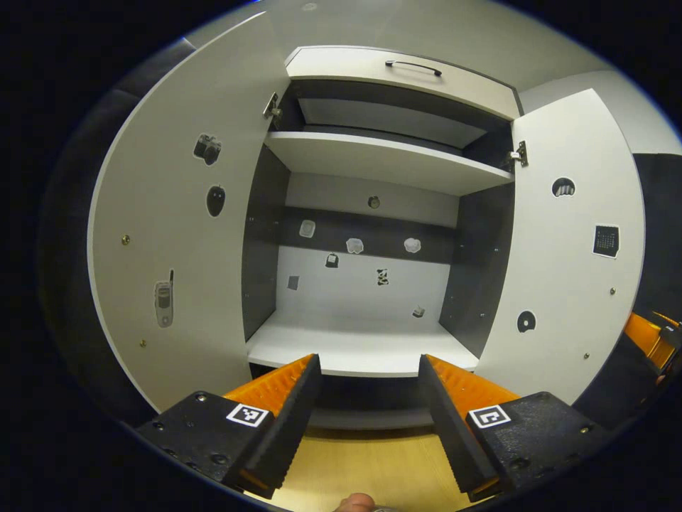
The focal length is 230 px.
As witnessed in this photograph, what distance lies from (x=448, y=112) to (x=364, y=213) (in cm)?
36.5

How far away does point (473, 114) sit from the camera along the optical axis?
33.4cm

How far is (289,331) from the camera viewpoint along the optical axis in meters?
0.492

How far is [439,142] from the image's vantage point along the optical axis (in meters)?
0.548

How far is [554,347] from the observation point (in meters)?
0.177

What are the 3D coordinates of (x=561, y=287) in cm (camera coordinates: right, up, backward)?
(29.0, -4.7, -19.2)

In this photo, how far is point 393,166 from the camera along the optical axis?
0.435 metres

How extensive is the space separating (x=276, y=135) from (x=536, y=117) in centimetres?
47.4

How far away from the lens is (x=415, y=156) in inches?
13.95

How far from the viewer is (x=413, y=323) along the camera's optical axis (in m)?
0.598

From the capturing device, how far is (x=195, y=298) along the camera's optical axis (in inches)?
8.14

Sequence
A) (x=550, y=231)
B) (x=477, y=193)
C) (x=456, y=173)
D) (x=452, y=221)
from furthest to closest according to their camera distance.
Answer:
(x=452, y=221), (x=477, y=193), (x=456, y=173), (x=550, y=231)

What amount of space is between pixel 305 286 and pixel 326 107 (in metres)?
0.542

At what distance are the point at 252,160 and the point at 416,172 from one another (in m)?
0.336

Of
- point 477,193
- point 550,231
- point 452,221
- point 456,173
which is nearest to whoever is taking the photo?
point 550,231

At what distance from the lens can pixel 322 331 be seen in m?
0.511

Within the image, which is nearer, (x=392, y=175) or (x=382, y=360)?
(x=382, y=360)

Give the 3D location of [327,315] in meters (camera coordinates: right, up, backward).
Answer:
(-0.040, -0.188, -0.616)

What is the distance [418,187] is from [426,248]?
194 mm

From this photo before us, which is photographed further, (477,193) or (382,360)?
(477,193)

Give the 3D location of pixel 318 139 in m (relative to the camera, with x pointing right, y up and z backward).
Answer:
(-0.046, 0.226, -0.345)

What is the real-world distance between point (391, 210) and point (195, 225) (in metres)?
0.494
